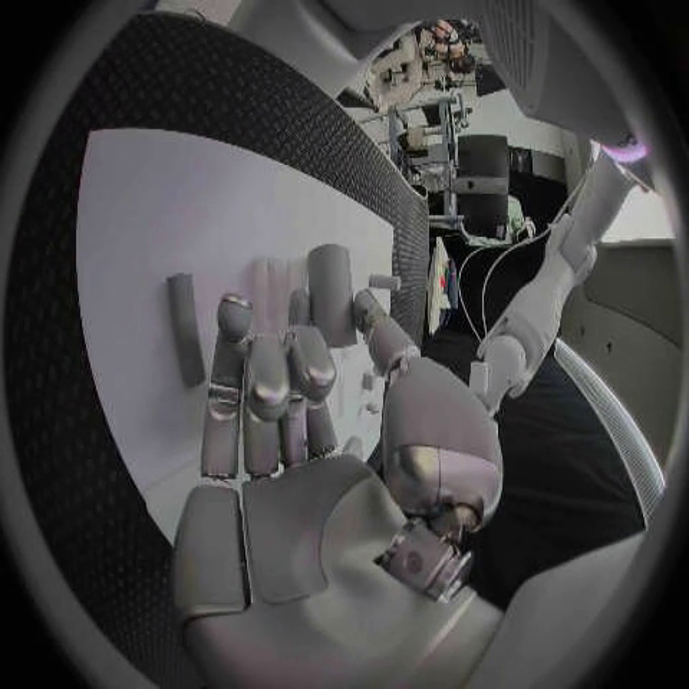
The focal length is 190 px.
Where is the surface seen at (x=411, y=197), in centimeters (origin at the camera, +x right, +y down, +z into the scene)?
(17.7, -28.8, 40.4)

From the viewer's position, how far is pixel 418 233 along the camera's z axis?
48.4 cm

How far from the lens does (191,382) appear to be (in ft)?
0.308

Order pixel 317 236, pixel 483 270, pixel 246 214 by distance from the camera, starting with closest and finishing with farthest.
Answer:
1. pixel 246 214
2. pixel 317 236
3. pixel 483 270

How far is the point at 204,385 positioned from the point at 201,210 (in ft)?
0.304

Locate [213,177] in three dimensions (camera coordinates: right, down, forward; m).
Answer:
(-0.082, -0.086, 0.091)

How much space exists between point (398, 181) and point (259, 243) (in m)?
0.341

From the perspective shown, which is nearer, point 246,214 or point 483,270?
point 246,214

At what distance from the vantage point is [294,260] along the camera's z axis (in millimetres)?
154

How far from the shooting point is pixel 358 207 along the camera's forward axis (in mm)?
226

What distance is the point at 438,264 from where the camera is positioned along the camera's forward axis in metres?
1.182

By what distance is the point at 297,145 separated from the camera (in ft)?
0.464

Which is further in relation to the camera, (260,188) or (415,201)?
(415,201)

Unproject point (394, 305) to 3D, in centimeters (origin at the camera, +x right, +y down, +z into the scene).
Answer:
(11.2, -6.4, 38.5)

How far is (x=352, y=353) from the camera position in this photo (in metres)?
0.265

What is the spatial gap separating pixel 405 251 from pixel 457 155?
3.465 ft

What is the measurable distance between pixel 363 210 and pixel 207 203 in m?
0.200

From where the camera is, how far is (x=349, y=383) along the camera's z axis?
10.80 inches

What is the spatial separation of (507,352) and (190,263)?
412 millimetres

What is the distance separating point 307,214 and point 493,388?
1.167 feet

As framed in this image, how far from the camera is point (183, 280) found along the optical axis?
0.082 meters

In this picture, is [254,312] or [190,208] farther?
[254,312]

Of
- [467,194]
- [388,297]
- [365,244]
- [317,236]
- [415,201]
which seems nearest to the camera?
[317,236]
